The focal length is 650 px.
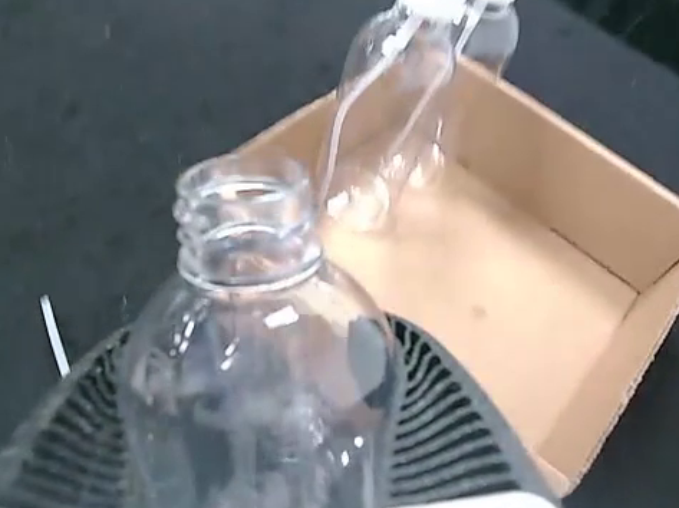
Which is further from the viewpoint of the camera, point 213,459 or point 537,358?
point 537,358

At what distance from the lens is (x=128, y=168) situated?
0.273m

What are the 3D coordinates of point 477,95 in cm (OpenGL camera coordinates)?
(6.4, 7.3, -30.2)

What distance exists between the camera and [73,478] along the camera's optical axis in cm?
8.8

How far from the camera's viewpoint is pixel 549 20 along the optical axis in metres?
0.403

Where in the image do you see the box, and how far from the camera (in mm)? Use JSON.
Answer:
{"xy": [596, 294], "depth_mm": 305}

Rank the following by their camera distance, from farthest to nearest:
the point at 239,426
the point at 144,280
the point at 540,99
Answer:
the point at 540,99 → the point at 144,280 → the point at 239,426

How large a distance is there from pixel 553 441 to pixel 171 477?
0.183 m

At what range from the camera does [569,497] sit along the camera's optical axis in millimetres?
243

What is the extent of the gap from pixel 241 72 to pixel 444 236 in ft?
0.414

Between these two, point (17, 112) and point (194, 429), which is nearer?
point (194, 429)

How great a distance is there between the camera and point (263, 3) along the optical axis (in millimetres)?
342

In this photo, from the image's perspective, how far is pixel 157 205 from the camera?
267mm

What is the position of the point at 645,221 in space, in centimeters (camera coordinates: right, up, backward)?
(13.3, 1.4, -29.3)

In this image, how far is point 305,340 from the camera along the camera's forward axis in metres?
0.099

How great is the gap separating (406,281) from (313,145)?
7.1 cm

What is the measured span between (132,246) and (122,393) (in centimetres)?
16.3

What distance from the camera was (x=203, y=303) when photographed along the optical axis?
98 mm

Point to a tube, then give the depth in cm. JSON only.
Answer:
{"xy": [52, 335], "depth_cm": 23.0}
